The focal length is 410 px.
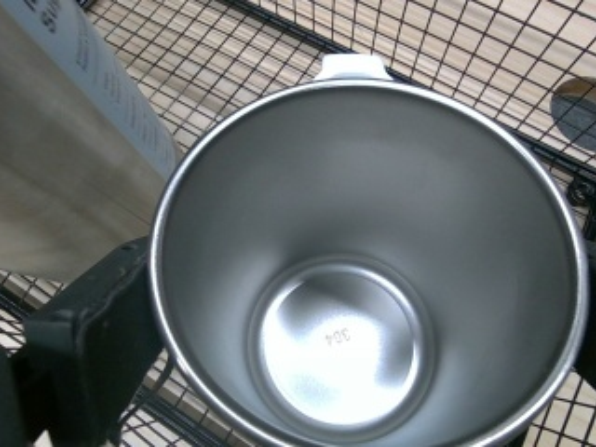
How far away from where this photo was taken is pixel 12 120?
8.9 centimetres

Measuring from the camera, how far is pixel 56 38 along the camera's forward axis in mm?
96

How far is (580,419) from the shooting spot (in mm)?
171

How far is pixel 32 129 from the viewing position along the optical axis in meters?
0.095

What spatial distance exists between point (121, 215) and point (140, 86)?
0.411 feet

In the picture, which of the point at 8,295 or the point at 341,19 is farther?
the point at 341,19

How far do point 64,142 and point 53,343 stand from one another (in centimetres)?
6.5

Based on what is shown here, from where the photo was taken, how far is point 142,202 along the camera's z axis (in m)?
0.148

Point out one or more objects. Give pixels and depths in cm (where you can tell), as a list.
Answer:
- steel mug (364, 259)
- tumbler (38, 140): 9.8 cm

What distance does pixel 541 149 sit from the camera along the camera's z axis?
0.209 m

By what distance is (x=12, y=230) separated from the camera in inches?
4.44

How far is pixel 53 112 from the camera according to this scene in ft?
0.322

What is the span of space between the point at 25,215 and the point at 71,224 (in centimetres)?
1.6

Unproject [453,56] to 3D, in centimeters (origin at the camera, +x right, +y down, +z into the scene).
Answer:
(9.3, -10.0, 23.6)

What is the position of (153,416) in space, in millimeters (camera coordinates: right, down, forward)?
(-63, 84, 179)

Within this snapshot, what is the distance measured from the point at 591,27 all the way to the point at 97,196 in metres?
0.296

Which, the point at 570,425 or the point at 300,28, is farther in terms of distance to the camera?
the point at 300,28

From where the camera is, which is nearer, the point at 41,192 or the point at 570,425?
the point at 41,192
